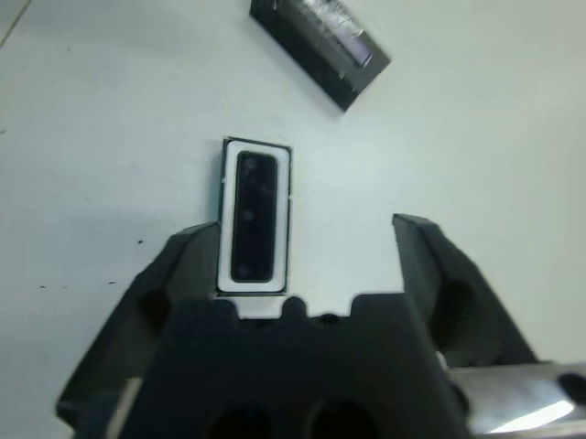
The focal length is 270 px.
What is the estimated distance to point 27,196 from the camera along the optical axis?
0.159 meters

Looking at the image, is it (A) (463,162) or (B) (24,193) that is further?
(A) (463,162)

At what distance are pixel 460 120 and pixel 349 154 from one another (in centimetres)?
14.5

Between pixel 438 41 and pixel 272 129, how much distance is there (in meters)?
0.224

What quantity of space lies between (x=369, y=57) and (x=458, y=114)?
0.129 m

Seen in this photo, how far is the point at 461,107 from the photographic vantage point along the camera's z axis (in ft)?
0.947

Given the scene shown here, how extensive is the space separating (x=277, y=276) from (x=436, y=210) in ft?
0.564

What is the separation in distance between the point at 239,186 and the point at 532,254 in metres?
0.323

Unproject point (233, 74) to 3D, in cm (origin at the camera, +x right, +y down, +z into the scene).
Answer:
(-5.3, -12.4, 21.0)

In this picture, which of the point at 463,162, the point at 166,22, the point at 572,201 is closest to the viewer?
the point at 166,22

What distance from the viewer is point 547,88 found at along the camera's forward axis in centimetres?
34.9

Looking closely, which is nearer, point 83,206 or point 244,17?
point 83,206

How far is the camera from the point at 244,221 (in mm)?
178

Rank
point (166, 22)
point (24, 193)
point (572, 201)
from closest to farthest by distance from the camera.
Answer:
point (24, 193) → point (166, 22) → point (572, 201)

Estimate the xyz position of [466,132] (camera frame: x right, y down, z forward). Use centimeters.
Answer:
(17.4, -10.9, 28.6)

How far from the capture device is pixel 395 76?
263 mm

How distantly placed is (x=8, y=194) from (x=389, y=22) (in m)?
0.342

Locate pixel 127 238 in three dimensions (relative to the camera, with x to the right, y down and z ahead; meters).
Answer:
(-0.112, 0.002, 0.174)

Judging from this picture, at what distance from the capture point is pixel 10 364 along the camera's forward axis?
14.6cm

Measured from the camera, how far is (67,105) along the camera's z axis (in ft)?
0.564

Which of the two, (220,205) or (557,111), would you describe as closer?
(220,205)

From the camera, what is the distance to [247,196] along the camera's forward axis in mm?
181

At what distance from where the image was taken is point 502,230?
28.7cm
